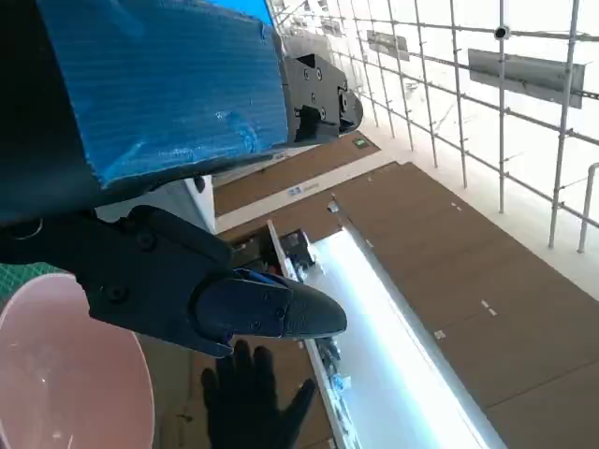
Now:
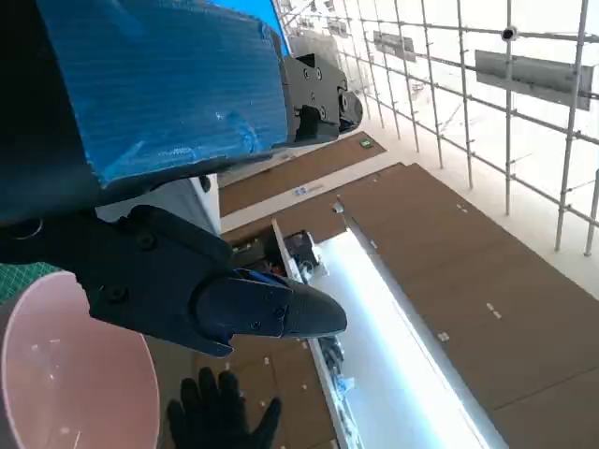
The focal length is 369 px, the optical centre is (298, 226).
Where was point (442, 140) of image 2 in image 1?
[436, 139]
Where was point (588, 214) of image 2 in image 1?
[581, 211]
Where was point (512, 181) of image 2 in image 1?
[506, 178]
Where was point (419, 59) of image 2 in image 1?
[413, 58]
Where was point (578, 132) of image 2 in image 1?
[571, 130]
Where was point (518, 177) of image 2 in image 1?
[511, 175]
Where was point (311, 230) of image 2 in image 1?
[306, 230]
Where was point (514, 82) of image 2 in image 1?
[507, 81]
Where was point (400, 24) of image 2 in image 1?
[393, 23]
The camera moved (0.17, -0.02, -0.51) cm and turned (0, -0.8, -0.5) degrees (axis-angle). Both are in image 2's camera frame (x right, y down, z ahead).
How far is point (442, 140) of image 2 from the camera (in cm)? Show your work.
Same point in image 1: (436, 139)
Lens distortion: small
Corrected for the turn = (436, 139) rotated by (0, 0.8, 0.5) degrees = (443, 140)
Parallax in x = 443 - 442 = 1 px, too small to triangulate
Estimated depth: about 353.1 cm
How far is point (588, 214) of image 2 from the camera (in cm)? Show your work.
Same point in image 1: (581, 211)
Lens distortion: small
Corrected for the turn = (581, 211) rotated by (0, 0.8, 0.5) degrees = (589, 213)
Parallax in x = 589 - 588 = 1 px, too small to triangulate
Estimated depth: about 236.6 cm
